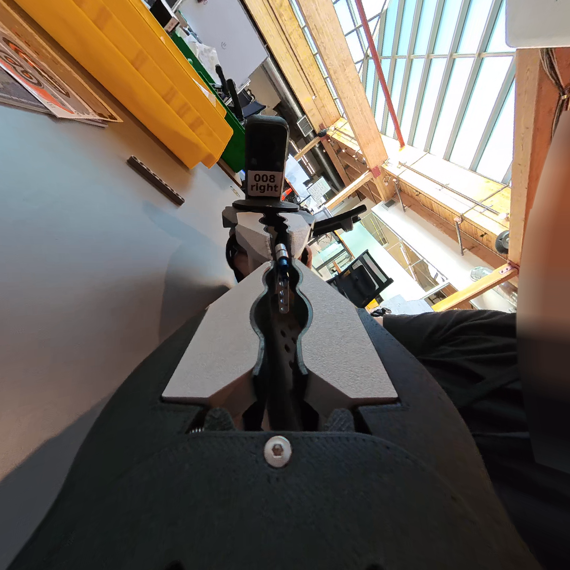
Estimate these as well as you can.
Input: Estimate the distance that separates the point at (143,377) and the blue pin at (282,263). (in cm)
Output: 9.2 cm
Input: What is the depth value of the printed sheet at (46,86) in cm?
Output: 22.2 cm
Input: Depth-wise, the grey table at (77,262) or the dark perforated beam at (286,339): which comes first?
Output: the grey table
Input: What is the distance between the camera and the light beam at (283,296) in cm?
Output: 15.1 cm
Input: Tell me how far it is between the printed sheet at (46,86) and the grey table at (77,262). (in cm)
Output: 20.6 cm
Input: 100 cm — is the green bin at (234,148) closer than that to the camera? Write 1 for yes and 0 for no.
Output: 1
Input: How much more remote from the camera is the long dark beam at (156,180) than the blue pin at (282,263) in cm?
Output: 14.5 cm
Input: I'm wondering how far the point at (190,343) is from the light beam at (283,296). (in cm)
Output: 7.8 cm
